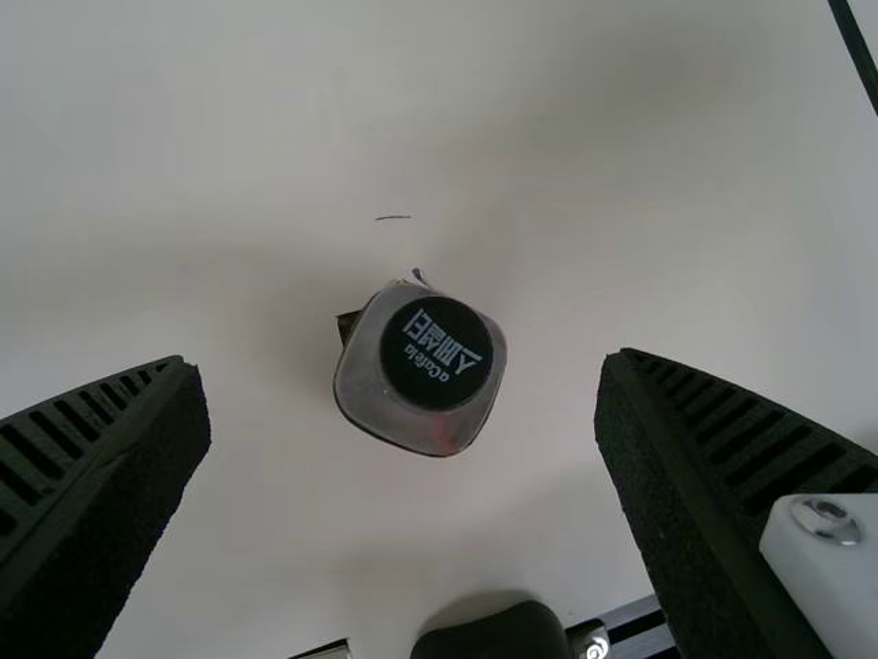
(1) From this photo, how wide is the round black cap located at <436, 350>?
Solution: 3.6 centimetres
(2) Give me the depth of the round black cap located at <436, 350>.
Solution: 17.4 centimetres
